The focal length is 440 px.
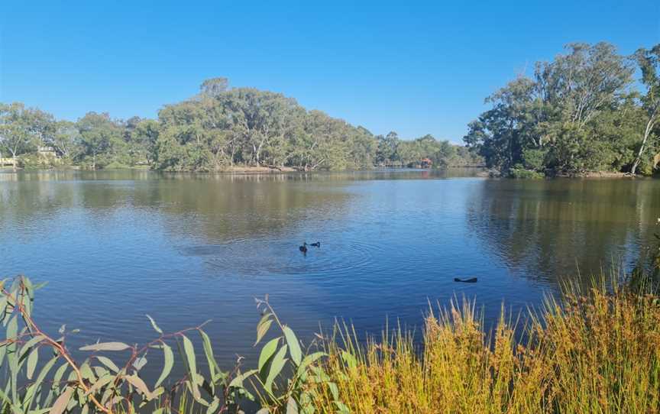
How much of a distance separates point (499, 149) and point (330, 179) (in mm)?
26652

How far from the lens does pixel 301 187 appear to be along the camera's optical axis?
4116 centimetres

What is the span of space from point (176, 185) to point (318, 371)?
4157 cm

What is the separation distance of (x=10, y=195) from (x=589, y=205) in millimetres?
37206

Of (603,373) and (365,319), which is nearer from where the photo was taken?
(603,373)

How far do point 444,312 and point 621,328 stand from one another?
3.99 m

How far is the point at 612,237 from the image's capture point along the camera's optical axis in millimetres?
15250

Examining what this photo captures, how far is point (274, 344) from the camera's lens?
2.51 m

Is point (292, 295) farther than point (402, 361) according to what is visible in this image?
Yes

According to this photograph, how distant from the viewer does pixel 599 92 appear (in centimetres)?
5272

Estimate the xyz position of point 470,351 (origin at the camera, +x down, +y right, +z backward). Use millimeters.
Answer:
(1241, 1208, -3791)

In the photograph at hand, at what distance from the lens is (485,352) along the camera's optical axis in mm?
3893

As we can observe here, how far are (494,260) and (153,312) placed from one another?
362 inches

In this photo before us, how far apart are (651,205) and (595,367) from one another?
81.4 feet

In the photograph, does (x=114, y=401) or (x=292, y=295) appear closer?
(x=114, y=401)

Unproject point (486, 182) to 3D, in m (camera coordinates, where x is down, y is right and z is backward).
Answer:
(-2.62, 17.09, -48.12)

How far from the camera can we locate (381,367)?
11.6 feet

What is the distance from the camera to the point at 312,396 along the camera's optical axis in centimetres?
290

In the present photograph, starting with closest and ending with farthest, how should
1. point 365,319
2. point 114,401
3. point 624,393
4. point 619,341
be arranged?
point 114,401, point 624,393, point 619,341, point 365,319

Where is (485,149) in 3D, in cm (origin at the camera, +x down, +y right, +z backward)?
(-873, 2353, -6694)

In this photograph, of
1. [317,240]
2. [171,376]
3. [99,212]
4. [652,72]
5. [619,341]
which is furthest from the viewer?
[652,72]

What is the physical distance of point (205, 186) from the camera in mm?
41219

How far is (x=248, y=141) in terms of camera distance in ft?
251
